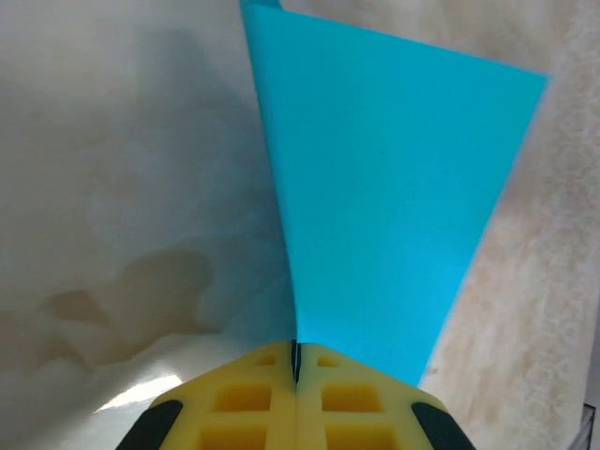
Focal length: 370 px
Operator: depth of the spot at pixel 117,404
(A) 13.5 cm (B) 9.2 cm
Robot: (B) 9.2 cm
Operator: Measure the straight-line distance from the spot at pixel 122,176 to the spot at pixel 342,367.
(A) 3.2 cm (B) 6.6 cm
Robot: (B) 6.6 cm
Operator: Compute the depth of the spot at pixel 122,176 in camera coordinates.
(A) 12.3 cm (B) 25.0 cm (C) 8.6 cm (D) 17.5 cm
Robot: (C) 8.6 cm
